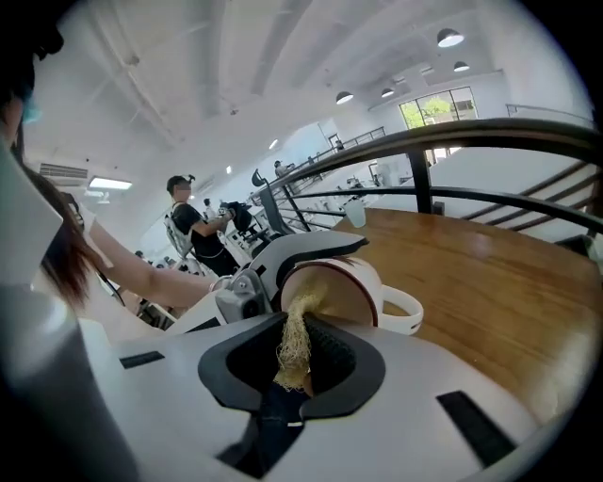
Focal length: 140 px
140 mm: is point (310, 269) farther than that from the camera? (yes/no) no
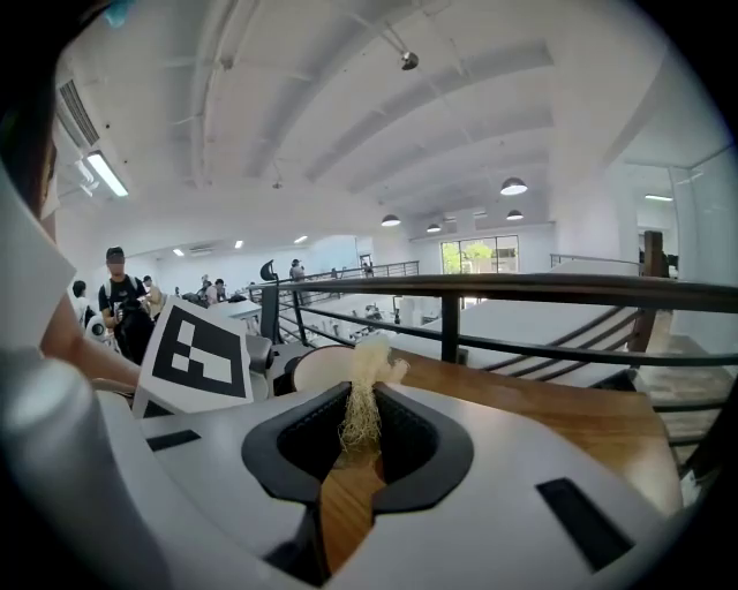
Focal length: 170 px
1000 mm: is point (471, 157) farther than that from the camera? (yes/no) yes
